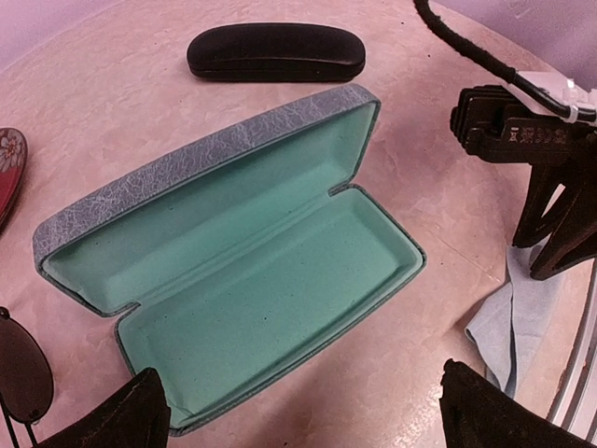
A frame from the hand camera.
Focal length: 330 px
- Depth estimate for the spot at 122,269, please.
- 13.9 cm
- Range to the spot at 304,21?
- 34.4 cm
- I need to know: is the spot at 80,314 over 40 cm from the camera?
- no
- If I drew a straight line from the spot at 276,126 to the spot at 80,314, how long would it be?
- 15.5 cm
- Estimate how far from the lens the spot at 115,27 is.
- 34.7 cm
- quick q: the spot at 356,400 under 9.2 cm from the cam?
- no
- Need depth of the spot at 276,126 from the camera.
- 12.3 cm
